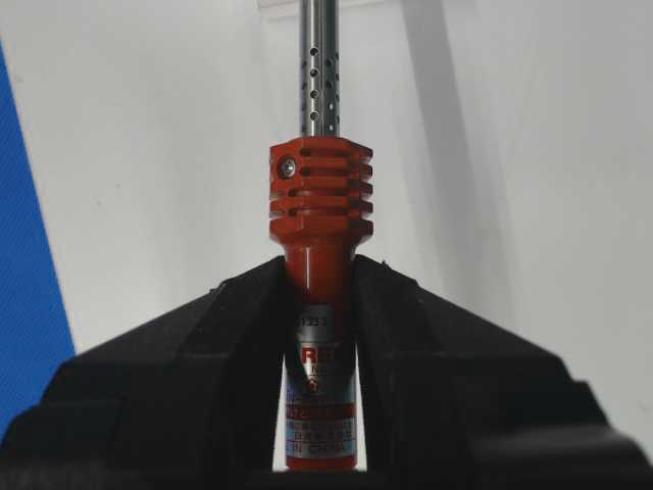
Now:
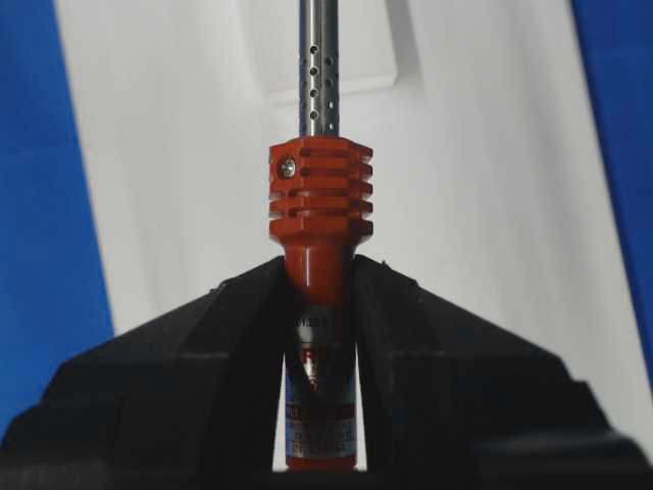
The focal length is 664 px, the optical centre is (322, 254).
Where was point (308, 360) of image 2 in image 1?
moved
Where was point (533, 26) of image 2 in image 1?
out of view
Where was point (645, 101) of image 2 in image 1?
out of view
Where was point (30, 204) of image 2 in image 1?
out of view
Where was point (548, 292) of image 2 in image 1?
[615, 273]
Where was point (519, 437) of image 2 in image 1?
on the gripper
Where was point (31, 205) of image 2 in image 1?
out of view
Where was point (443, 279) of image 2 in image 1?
[483, 257]
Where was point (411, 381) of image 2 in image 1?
on the gripper
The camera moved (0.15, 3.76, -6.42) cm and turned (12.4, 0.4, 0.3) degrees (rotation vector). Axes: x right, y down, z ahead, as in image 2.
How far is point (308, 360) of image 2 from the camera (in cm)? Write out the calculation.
Match in image 1: it moved, so can't triangulate
Depth ≈ 14.4 cm
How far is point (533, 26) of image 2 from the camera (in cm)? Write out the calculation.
Match in image 1: out of view, so can't triangulate
Depth ≈ 29.0 cm
